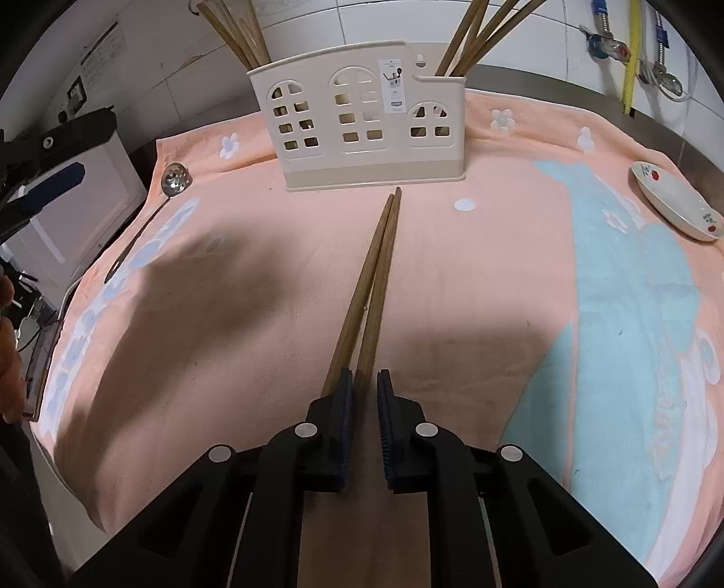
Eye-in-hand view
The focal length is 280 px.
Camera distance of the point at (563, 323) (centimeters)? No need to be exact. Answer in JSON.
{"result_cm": 13}
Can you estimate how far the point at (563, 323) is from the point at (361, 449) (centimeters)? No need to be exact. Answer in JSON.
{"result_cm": 13}
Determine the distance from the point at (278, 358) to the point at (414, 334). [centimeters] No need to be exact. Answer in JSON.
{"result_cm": 8}
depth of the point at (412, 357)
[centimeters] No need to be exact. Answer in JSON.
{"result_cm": 14}
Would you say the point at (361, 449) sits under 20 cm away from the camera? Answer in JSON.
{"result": true}
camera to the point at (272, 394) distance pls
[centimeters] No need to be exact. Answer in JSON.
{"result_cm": 14}
